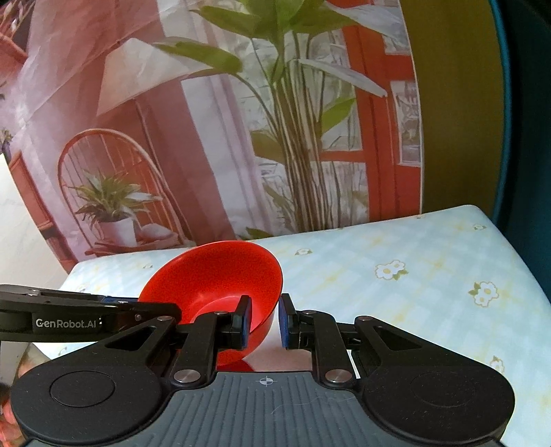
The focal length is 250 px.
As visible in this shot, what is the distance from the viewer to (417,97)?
1.031 feet

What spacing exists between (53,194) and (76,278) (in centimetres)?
31.7

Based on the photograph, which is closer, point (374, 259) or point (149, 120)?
point (374, 259)

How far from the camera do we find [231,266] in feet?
0.680

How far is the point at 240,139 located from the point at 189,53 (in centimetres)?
19.1

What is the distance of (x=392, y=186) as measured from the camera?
417 millimetres

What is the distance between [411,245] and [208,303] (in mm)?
309

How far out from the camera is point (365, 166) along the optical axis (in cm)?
40.8

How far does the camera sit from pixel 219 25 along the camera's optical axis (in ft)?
1.009

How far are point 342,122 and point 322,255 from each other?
221 millimetres

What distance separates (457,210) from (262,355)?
0.425 metres

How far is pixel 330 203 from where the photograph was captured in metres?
0.469

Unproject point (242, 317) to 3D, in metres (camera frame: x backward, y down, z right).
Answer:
(-0.102, 0.031, -0.009)

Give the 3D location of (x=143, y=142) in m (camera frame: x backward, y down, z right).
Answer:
(-0.466, -0.204, -0.249)

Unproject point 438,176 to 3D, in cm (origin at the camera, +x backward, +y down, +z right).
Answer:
(-38.8, -11.9, 32.4)

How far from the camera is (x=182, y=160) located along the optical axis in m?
0.481

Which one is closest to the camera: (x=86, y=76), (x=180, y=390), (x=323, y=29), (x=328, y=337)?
(x=180, y=390)

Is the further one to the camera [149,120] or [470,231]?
[149,120]

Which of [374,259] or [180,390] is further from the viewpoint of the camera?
[374,259]

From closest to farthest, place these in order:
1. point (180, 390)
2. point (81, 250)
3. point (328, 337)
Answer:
1. point (180, 390)
2. point (328, 337)
3. point (81, 250)

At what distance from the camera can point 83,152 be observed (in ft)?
1.638

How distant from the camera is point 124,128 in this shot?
1.474 feet

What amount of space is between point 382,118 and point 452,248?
234 mm
